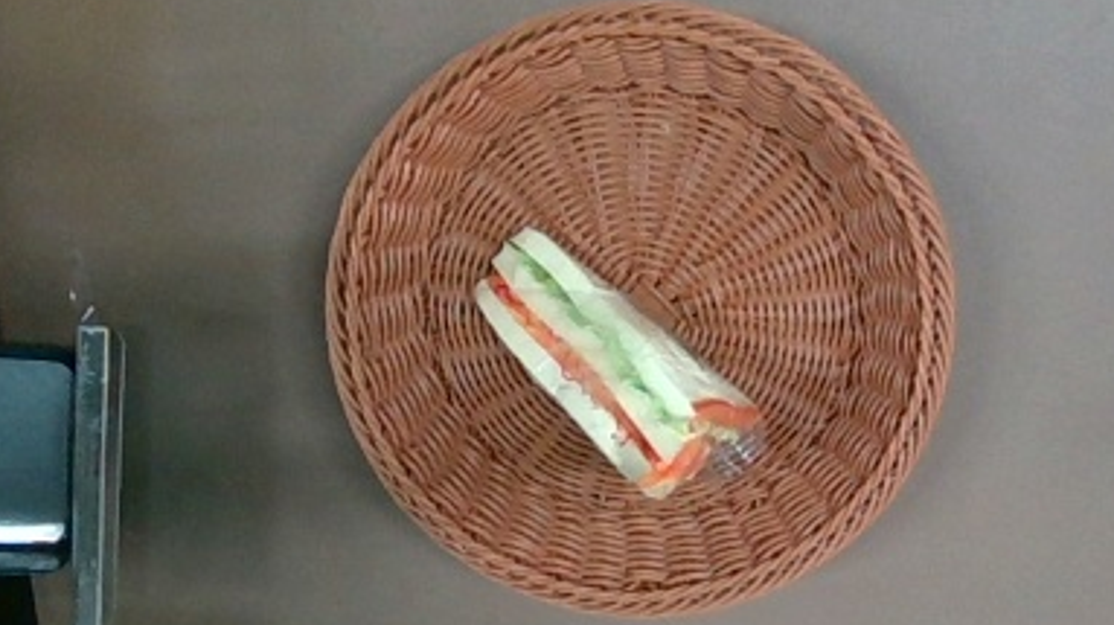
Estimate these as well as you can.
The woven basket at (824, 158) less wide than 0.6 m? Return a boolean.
true
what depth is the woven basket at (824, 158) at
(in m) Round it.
around 0.53 m
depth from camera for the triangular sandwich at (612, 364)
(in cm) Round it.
around 49 cm
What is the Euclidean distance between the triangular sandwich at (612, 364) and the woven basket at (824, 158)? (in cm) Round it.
around 14 cm
